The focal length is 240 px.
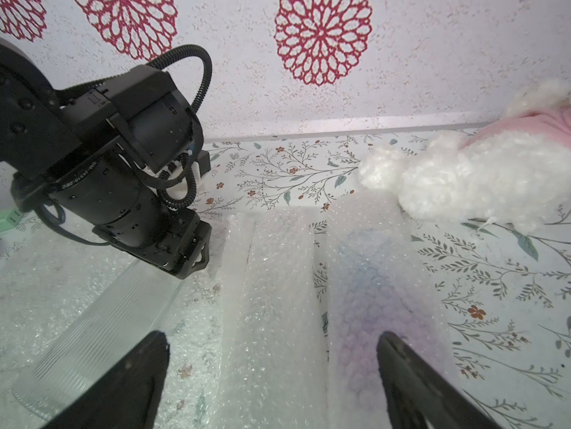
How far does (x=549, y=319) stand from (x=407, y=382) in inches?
11.62

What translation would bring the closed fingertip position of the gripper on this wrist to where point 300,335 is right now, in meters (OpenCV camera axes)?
(0.018, 0.050, 0.119)

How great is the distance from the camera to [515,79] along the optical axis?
0.454 m

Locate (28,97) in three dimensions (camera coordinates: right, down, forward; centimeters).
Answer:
(-14.2, -6.0, 12.2)

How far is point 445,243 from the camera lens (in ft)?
1.071

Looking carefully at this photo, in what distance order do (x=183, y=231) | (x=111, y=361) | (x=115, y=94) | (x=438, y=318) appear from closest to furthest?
(x=115, y=94) < (x=438, y=318) < (x=183, y=231) < (x=111, y=361)

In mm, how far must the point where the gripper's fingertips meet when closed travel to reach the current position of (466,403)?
60

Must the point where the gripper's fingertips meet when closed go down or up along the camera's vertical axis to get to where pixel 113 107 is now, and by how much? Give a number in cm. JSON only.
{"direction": "up", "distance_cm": 11.7}

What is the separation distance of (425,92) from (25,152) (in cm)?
58.9

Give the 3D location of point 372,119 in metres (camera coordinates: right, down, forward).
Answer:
(0.189, -0.196, 0.538)

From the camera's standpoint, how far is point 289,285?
0.243 metres

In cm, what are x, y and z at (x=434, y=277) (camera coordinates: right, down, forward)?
(17.8, 7.0, 30.1)

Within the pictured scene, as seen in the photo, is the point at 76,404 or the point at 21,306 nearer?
the point at 76,404

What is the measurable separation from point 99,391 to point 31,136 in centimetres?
14.7

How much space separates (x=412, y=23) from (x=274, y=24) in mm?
237

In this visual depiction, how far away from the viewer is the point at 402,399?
8.4 centimetres

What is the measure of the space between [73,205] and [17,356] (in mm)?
313

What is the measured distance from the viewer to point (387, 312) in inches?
7.55

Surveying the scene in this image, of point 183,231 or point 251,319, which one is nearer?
point 251,319

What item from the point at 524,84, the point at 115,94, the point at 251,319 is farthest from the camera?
the point at 524,84

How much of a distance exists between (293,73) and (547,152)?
407 millimetres

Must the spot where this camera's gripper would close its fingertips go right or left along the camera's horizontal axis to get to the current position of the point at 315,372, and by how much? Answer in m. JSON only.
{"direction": "right", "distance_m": 0.029}

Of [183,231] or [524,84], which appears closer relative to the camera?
[183,231]

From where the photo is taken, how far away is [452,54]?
1.442ft

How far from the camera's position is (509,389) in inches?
9.08

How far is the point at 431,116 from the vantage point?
1.695ft

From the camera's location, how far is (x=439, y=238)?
0.331 m
